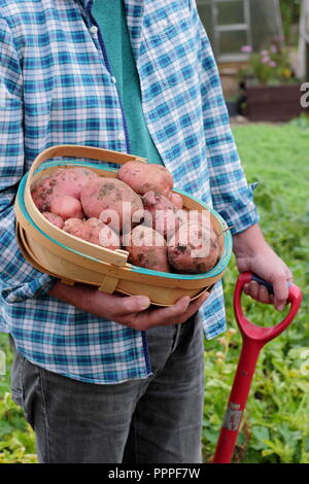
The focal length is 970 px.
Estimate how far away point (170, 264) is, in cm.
153.3
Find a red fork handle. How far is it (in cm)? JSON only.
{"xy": [247, 365], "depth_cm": 200.7}
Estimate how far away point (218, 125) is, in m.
1.995
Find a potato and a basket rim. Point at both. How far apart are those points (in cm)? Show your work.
Potato: at (60, 185), depth ≈ 157.0 cm
Basket rim: at (134, 268), depth ≈ 145.8 cm
Difference across the image ≈ 17.9 cm
Depth difference = 157.0 - 145.8 = 11.2 cm
Straight-line distance = sqrt(difference across the image^2 + depth difference^2) = sqrt(17.9^2 + 11.2^2) = 21.1 cm
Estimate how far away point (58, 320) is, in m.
1.692
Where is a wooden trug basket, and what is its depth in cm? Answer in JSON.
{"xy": [95, 256], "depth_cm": 144.3}
